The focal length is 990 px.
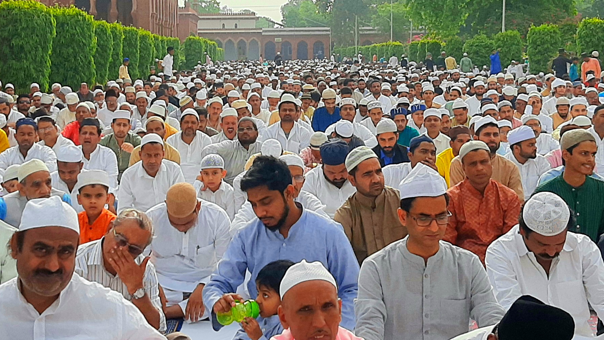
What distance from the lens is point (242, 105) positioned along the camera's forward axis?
11.4 m

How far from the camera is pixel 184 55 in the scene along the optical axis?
168 ft

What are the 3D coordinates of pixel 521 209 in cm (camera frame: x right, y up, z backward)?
(134, -24, -614)

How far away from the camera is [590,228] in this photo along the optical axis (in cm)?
606

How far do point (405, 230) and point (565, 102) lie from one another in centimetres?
771

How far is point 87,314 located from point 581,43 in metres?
27.0

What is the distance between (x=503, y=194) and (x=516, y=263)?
59.0 inches

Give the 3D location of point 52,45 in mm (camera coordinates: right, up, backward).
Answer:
(-5844, 2905, -22736)

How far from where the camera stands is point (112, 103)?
1449 cm

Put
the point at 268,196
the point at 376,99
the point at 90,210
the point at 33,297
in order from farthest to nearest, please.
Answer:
the point at 376,99
the point at 90,210
the point at 268,196
the point at 33,297

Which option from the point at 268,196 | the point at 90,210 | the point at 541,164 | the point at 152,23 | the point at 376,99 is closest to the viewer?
the point at 268,196

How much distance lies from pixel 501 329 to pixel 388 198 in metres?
2.80

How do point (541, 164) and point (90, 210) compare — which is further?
point (541, 164)

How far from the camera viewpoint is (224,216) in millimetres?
6693

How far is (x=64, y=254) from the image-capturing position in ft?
11.7

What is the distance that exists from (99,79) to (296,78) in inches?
218

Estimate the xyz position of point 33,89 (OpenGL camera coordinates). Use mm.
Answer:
(-5120, 1530, -18516)

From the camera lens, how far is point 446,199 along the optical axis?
14.0ft

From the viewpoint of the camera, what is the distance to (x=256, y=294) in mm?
4885

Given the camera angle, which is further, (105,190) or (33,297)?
(105,190)

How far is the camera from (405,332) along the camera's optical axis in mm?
4405

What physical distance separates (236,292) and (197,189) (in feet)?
8.19

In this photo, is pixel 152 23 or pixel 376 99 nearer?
pixel 376 99
